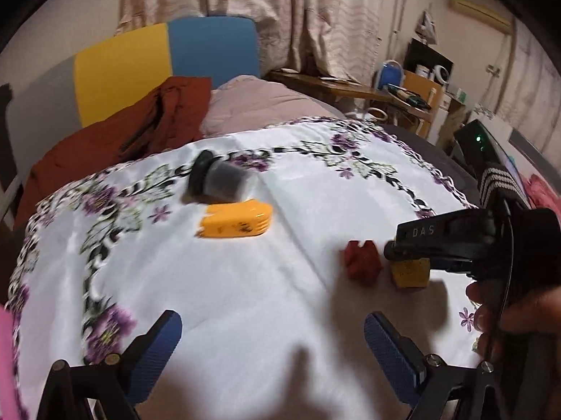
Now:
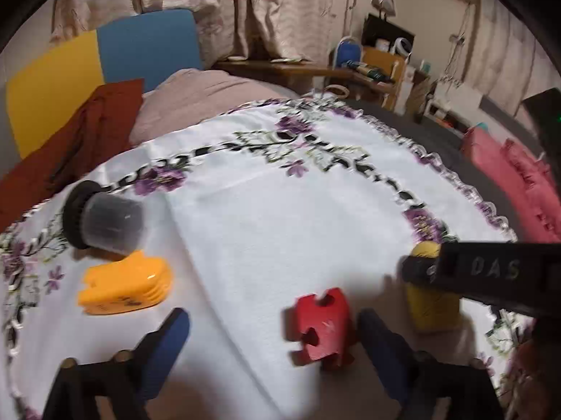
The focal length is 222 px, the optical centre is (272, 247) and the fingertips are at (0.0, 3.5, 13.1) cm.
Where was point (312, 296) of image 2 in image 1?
[356, 241]
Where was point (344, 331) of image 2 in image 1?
[374, 260]
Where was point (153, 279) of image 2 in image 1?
[265, 215]
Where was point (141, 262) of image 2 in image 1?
[256, 205]
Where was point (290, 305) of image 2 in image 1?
[343, 248]
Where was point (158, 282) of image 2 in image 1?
[268, 218]
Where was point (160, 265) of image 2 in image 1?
[270, 208]
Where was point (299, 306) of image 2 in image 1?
[350, 243]
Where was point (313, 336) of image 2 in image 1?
[357, 260]
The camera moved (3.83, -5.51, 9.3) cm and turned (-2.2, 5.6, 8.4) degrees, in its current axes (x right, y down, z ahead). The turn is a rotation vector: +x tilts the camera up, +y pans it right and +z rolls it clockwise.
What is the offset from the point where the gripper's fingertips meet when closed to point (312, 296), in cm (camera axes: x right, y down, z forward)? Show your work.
In image 1: (356, 241)
Lens distortion: small
With the camera's turn undone = (356, 241) rotated by (2.2, -5.6, -8.4) degrees = (330, 222)
Shift in y = 222 - 296 = -74 px
Pixels from centre = 222 - 247 = -25 px
Depth = (focal length * move down - pixels from centre * move ahead) / shift = (222 * (-5.51) - (-25) * 9.3) / (-74) = (-1223.22 - (-232.5)) / (-74) = -990.72 / (-74) = 13.4 cm
Right of the camera = (x - centre x) * depth / focal length = (312 - 272) * 13.4 / 222 = 2.4 cm
Down from the camera = (y - centre y) * depth / focal length = (296 - 247) * 13.4 / 222 = 3.0 cm
From the fingertips = (right, down, depth) - fingertips = (2.4, 3.0, 13.4) - (0.0, 3.5, 13.1) = (2.4, -0.5, 0.3) cm
Between the fingers? maybe
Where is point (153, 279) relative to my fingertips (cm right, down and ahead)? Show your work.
In image 1: (265, 215)
Lens distortion: too large to triangulate
Estimated depth: about 11.7 cm
Right of the camera: about -7.0 cm
Down from the camera: about 1.9 cm
From the fingertips = (right, down, depth) - fingertips = (-7.0, 1.9, 11.7) - (0.0, 3.5, 13.1) = (-7.0, -1.6, -1.4) cm
Between the fingers? no
